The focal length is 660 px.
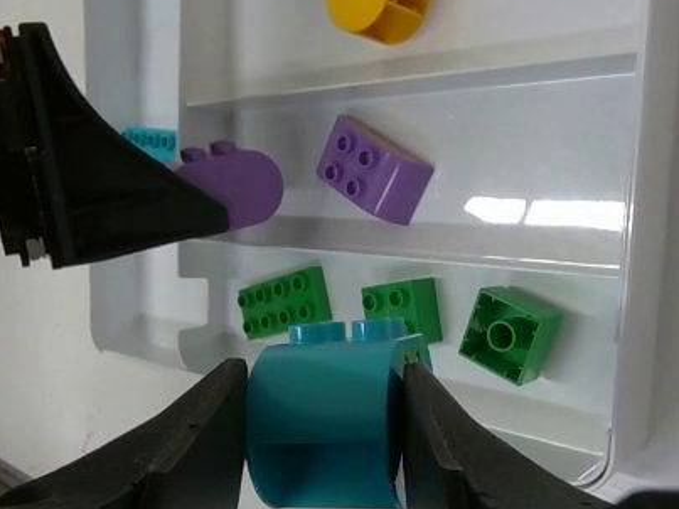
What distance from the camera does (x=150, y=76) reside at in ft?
1.57

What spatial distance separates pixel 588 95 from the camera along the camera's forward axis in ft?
0.89

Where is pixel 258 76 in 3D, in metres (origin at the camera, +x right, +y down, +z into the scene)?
(-0.048, -0.105, 0.400)

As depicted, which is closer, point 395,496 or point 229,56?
point 395,496

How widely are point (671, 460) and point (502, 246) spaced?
11.2 centimetres

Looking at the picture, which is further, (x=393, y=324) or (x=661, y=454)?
(x=661, y=454)

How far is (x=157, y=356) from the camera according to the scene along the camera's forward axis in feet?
1.50

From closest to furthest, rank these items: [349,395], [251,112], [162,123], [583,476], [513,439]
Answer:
[349,395] → [583,476] → [513,439] → [251,112] → [162,123]

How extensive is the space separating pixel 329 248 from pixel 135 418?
0.25 m

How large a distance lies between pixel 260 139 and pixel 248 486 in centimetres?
22.2

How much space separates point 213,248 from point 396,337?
284 mm

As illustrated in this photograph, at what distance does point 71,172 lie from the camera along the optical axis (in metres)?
0.28

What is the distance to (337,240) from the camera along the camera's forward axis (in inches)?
14.31

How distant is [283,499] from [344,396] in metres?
0.03

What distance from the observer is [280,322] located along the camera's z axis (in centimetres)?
37.7

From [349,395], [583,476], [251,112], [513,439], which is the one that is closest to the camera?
[349,395]

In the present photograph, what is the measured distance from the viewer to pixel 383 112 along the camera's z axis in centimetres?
34.1

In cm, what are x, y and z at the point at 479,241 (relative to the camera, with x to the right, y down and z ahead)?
(6.5, -0.6, 30.6)

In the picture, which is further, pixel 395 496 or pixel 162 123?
pixel 162 123

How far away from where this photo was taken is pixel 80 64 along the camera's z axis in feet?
1.78

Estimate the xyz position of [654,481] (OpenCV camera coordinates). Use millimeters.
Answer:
(128, 92, 261)

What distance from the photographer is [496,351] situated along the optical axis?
284 mm

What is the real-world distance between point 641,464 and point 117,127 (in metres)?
0.40
